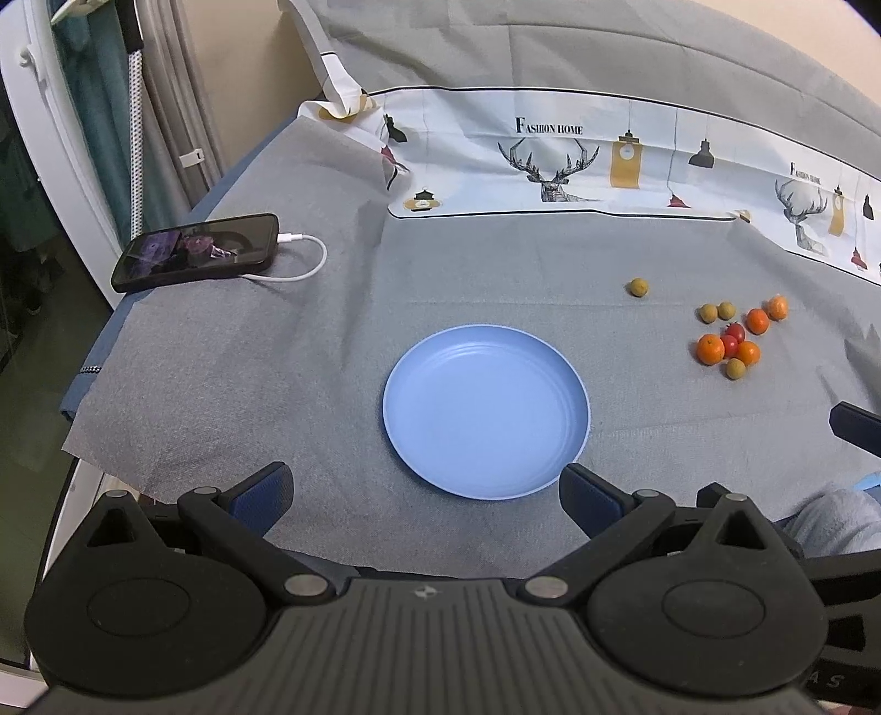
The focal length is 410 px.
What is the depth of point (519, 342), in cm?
44.2
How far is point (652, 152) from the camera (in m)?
0.62
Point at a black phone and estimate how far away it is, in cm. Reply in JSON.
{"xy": [227, 247], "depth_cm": 32.1}
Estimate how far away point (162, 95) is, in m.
0.54
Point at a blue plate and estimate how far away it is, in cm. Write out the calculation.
Location: (484, 411)
Edges: (383, 412), (589, 412)
Apparent span = 589 − 383 = 206 px
Physical span ≈ 20.1 cm
Depth = focal length × physical span / apparent span = 410 × 20.1 / 206 = 40.0 cm
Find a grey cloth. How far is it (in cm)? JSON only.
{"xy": [221, 378], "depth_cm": 27.1}
